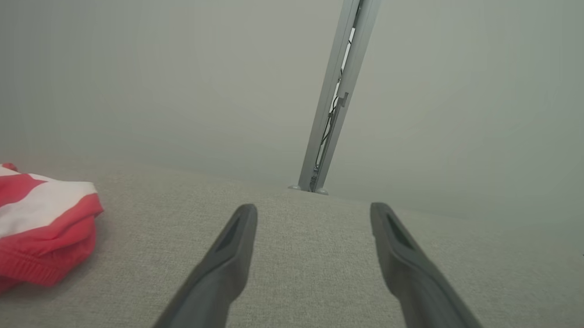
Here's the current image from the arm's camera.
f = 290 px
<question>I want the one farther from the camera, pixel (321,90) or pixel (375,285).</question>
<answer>pixel (321,90)</answer>
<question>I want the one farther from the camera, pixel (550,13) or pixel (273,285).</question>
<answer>pixel (550,13)</answer>
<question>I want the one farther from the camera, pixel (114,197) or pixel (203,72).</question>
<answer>pixel (203,72)</answer>
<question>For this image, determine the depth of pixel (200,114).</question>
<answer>69.5cm</answer>
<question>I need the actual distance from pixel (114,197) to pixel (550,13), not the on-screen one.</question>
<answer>92.6cm</answer>
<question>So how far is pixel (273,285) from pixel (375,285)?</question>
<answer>10.4cm</answer>
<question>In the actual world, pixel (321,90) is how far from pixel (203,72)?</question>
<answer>26.2cm</answer>
